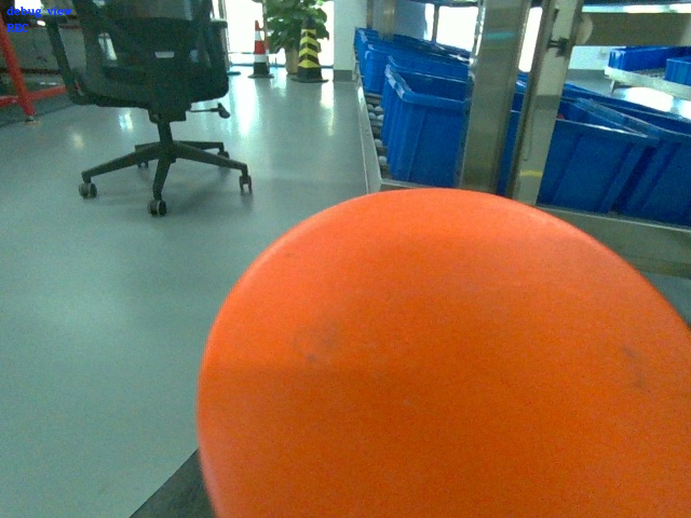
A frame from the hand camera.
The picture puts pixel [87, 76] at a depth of 1.415 m.
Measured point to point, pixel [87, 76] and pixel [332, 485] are 1.737 m apart.
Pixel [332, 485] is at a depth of 0.062 m.
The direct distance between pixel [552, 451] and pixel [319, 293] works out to 0.043 m.
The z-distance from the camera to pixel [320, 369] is 0.069 m.
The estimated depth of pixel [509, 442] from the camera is 0.063 m.
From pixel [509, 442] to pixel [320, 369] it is 0.030 m.
